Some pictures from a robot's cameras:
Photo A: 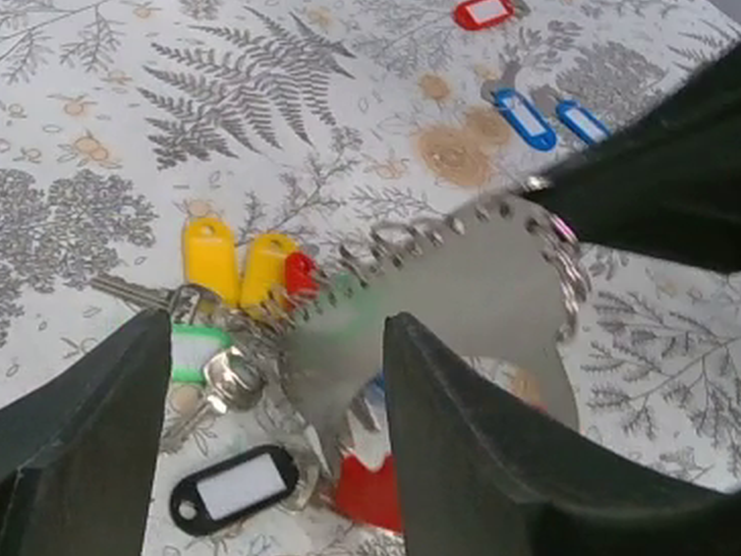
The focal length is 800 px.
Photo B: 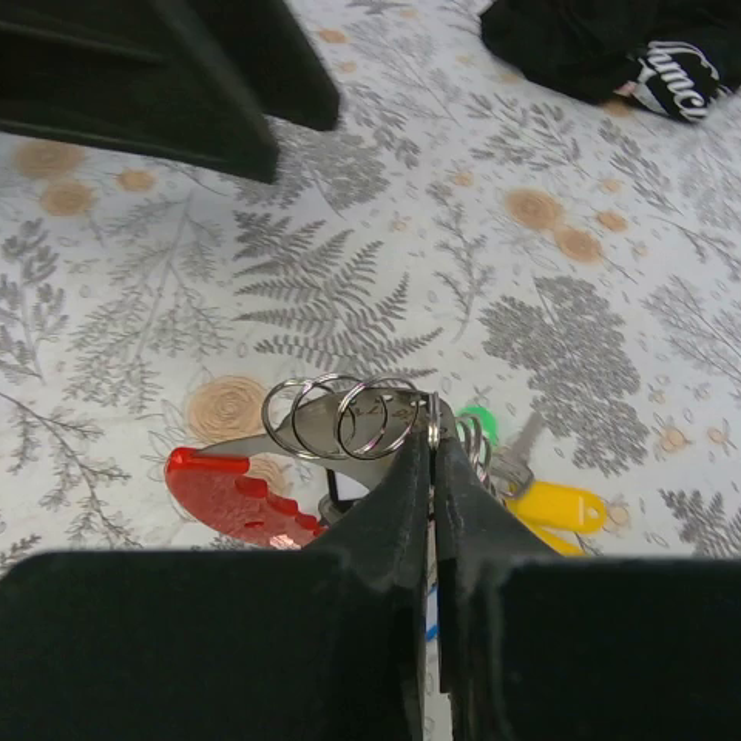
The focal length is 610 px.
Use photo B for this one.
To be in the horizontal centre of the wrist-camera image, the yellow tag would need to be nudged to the left.
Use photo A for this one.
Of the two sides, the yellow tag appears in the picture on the left.
